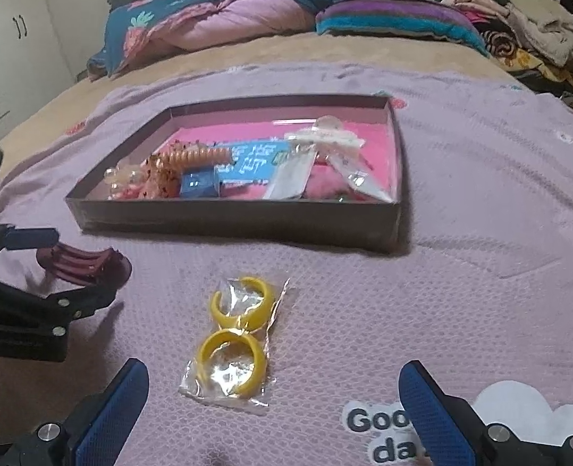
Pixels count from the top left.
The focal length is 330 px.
What's the depth to the lilac quilted bedspread at (461, 270)? Reply in plain English.
The lilac quilted bedspread at (461, 270) sits about 7.6 inches away.
Say whether pixel (498, 350) is located less than 10 inches from the camera that shot this. Reply YES or NO.
YES
Depth estimate for the strawberry-print pillow at (210, 8), please. Reply in plain English.
42.8 inches or so.
Who's closer to the camera, pixel (353, 26) or pixel (225, 133)? Reply in plain English.
Pixel (225, 133), I think.
Which is at a greater distance from the camera, pixel (393, 379) or pixel (302, 316)? Reply in plain English.
Pixel (302, 316) is further.
Which one is deeper in the image, pixel (199, 289) or pixel (150, 250)? Reply in plain English.
Probably pixel (150, 250).
Tell me the distance between the strawberry-print pillow at (210, 8) and pixel (353, 26). Reply in plain English.
My estimate is 22.8 inches.
